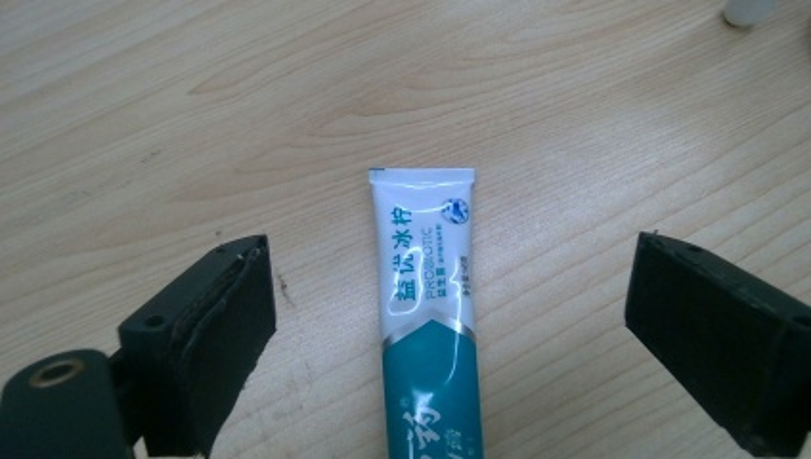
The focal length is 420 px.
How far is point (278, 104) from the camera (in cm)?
20.9
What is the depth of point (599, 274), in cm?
17.0
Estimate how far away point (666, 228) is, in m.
0.173
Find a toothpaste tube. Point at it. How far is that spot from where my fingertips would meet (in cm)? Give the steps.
Where the fingertips would meet: pixel (441, 257), depth ≈ 11.4 cm
Toothpaste tube: pixel (421, 196), depth ≈ 17.4 cm
Ahead = object depth − fingertip depth = 17.4 − 11.4 = 6.0 cm
Right of the fingertips ≈ -0.3 cm
Down from the fingertips ≈ -2.2 cm
Distance = √(ahead² + right² + down²) = √(6.0² + (-0.3)² + (-2.2)²) = 6.4 cm
